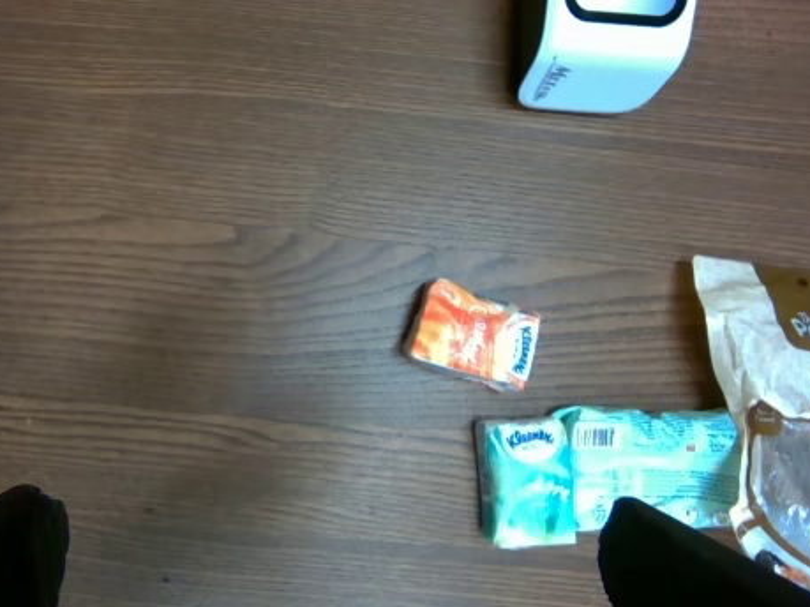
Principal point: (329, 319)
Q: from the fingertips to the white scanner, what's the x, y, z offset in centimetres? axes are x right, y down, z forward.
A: (16.5, -19.1, 24.2)
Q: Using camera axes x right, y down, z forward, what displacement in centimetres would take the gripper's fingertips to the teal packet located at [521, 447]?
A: (11.7, 4.3, 25.0)
